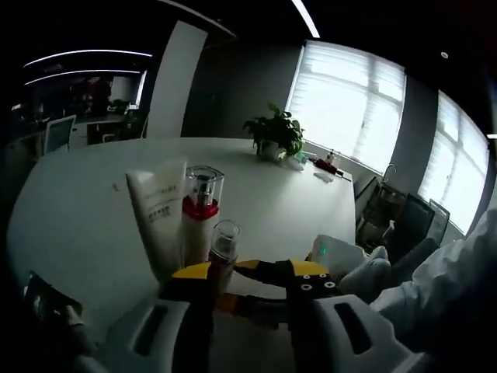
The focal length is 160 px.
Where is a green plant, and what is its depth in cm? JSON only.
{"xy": [282, 130], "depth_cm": 96.0}
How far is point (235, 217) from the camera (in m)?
0.394
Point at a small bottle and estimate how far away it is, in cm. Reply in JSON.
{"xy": [227, 233], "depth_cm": 16.2}
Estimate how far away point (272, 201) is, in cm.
52.0
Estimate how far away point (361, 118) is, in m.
1.800
